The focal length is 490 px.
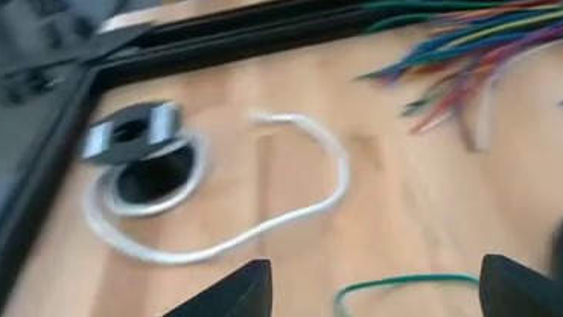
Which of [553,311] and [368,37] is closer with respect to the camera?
[553,311]

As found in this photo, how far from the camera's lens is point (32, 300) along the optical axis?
0.909 ft

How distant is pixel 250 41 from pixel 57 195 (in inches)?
7.84

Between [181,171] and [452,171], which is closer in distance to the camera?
[452,171]

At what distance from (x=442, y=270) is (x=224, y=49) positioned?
292mm

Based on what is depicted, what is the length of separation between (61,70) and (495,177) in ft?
8.29

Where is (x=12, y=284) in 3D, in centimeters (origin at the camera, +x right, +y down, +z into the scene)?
(-15.0, 7.1, 28.9)

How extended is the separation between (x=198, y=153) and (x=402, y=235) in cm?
15.2

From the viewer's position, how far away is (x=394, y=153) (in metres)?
0.30

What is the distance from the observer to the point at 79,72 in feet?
1.49

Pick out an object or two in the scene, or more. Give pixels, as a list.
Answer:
- white cord [262,229]

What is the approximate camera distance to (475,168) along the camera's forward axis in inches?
10.78

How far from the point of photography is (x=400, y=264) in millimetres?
236

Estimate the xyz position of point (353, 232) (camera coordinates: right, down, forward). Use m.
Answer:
(0.039, 0.040, 0.259)

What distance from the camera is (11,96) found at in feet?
7.71

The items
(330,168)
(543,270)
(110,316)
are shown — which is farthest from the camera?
(330,168)

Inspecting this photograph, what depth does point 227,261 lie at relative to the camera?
265 mm

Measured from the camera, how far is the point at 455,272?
22.4 centimetres
